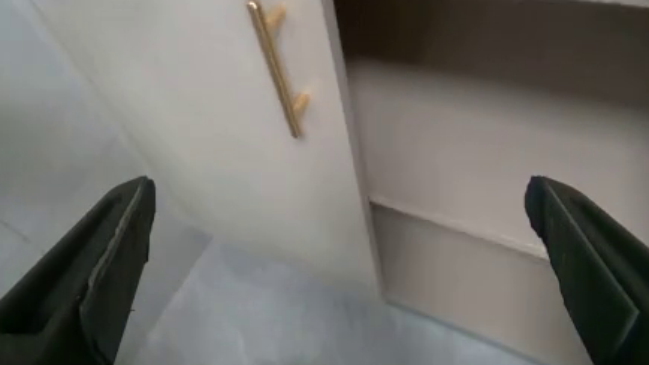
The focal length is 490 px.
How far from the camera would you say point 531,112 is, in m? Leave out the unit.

0.630

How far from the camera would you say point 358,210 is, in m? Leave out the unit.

0.608

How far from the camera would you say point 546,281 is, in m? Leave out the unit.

0.793

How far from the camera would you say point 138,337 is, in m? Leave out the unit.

0.995

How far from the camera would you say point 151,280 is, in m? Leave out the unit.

0.967

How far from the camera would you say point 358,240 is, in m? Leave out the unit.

0.681

